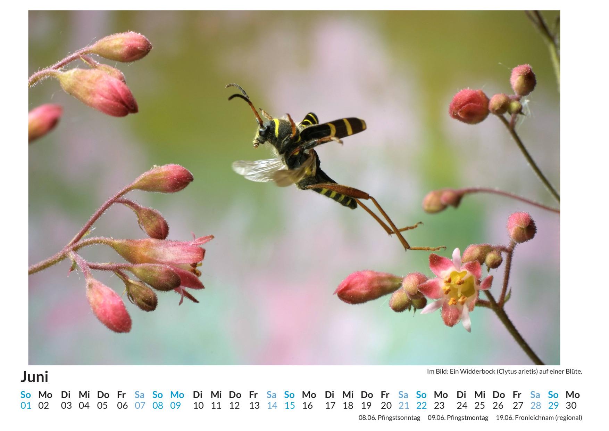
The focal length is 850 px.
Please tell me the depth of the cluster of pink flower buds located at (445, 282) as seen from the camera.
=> 3.3 inches
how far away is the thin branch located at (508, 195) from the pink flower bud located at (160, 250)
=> 1.6 inches
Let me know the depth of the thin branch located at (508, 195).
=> 3.8 inches
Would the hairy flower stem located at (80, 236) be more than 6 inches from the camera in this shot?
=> no
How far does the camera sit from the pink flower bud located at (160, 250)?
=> 3.2 inches
